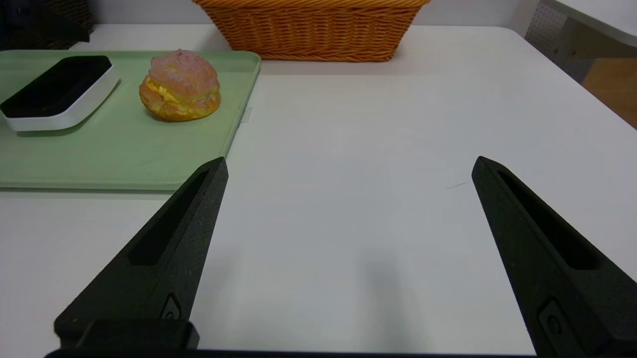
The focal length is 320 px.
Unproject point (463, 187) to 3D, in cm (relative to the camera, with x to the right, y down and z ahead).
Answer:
(11.8, 0.5, 26.7)

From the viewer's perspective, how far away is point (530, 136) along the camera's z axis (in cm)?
32.1

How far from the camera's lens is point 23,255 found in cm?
21.6

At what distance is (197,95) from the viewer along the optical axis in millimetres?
321

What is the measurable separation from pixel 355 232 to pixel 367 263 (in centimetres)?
2.7

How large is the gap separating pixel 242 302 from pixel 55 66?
36.3cm

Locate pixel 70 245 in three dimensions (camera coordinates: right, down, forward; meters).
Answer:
(-0.174, 0.045, 0.222)

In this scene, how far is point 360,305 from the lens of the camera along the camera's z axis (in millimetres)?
192

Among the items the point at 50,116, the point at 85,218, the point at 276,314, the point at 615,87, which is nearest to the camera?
the point at 276,314

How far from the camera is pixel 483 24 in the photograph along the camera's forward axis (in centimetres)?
57.0

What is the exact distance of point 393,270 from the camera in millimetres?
209

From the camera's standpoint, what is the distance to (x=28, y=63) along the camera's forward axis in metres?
0.438

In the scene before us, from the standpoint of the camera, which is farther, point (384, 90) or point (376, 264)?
point (384, 90)

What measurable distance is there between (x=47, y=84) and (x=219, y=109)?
174 mm

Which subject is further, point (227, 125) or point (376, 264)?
point (227, 125)

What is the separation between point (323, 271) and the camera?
20.9 centimetres

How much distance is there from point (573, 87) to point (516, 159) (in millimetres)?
201

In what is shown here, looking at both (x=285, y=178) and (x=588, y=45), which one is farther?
(x=588, y=45)

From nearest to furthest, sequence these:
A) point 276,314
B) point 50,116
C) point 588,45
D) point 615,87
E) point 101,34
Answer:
1. point 276,314
2. point 50,116
3. point 101,34
4. point 588,45
5. point 615,87

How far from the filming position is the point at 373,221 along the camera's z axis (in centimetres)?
24.0

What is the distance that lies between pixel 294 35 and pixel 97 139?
0.853 feet

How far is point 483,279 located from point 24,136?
425mm

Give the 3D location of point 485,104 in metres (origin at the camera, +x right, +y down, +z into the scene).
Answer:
(0.188, -0.087, 0.367)
